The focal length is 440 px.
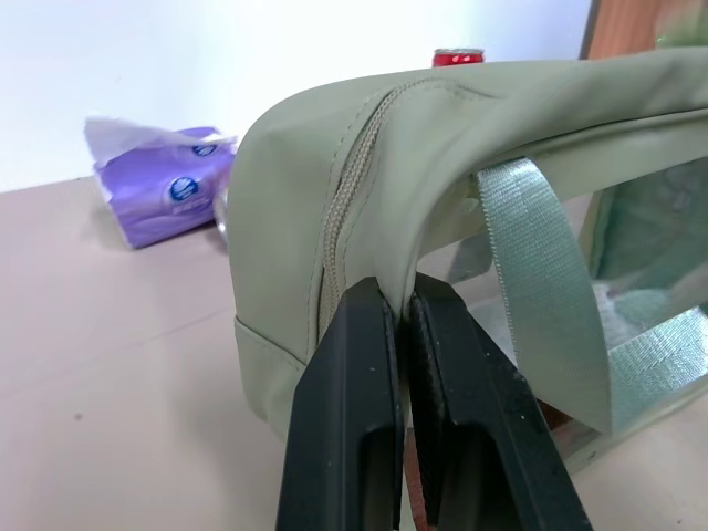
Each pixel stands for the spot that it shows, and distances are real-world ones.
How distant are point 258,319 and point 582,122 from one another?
0.11 meters

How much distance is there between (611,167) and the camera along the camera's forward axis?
12.1cm

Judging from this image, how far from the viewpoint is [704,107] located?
13.4 cm

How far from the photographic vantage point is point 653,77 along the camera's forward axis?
4.74 inches

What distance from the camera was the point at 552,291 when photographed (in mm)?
99

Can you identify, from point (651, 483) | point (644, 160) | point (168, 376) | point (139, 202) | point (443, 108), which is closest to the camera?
point (443, 108)

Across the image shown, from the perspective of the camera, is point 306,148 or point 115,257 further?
point 115,257

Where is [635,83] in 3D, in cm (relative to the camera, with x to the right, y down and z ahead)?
(7.7, -5.0, 11.7)

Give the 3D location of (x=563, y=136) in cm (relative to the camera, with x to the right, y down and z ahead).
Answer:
(5.3, -3.3, 10.9)

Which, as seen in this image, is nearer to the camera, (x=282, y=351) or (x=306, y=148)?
(x=306, y=148)

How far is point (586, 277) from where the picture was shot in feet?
0.32

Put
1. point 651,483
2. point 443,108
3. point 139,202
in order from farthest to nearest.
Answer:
point 139,202
point 651,483
point 443,108

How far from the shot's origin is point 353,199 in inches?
4.02

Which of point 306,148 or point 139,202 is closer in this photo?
point 306,148

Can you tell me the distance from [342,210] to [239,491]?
14.2 centimetres

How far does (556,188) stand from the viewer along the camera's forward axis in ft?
0.36

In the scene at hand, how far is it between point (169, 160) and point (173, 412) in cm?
22.6

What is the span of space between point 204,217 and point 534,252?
33.6 cm

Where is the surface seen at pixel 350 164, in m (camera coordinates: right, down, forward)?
(-0.001, -0.024, 0.101)

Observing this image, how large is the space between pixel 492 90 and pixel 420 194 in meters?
0.04

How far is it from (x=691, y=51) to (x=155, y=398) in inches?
10.51

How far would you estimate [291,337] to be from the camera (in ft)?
0.45

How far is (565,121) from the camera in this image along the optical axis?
10.6 centimetres
